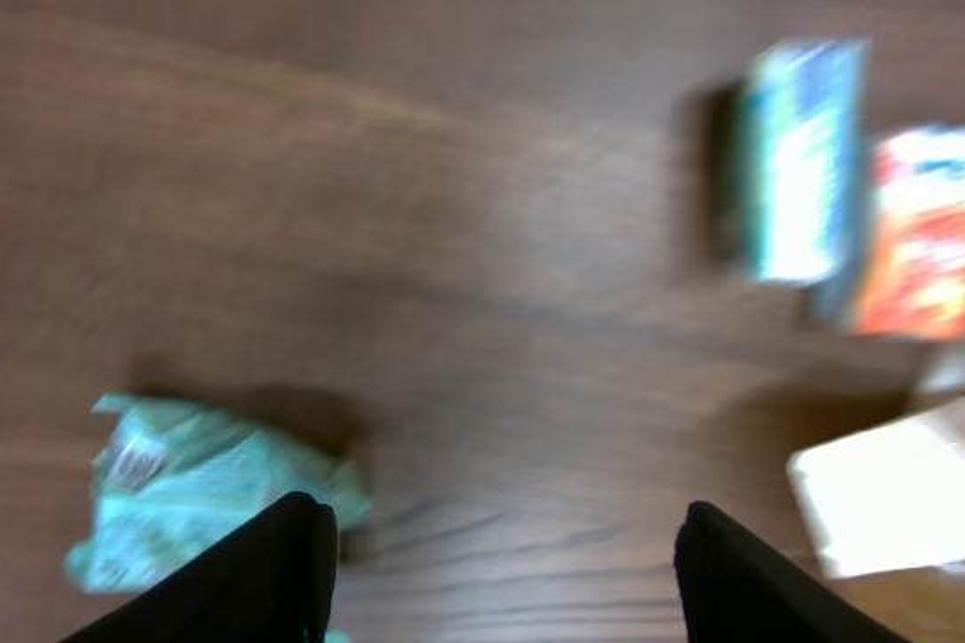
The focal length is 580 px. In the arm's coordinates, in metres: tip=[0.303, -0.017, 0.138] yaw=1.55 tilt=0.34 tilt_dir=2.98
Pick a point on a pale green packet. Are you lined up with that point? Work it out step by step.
Pale green packet: at (195, 465)
Where the gripper would land: (481, 362)
Offset right in the image ~ -0.112 m
Offset up in the image ~ -0.039 m
Image right, in the arm's axes = (cos(yaw), sin(yaw)) = (cos(1.55), sin(1.55)) = (0.021, 1.000)
Image up, in the arm's axes = (-sin(yaw), cos(yaw)) = (-1.000, 0.021)
Move = offset right * image right + offset up * image up = -0.112 * (0.021, 1.000) + (-0.039) * (-1.000, 0.021) = (0.037, -0.113) m
Target = tip + move = (0.303, -0.017) + (0.037, -0.113) = (0.340, -0.130) m
Length of the move = sqrt(0.037**2 + (-0.113)**2) = 0.119 m
Lined up (within 0.02 m)? 0.119 >= 0.02, so no
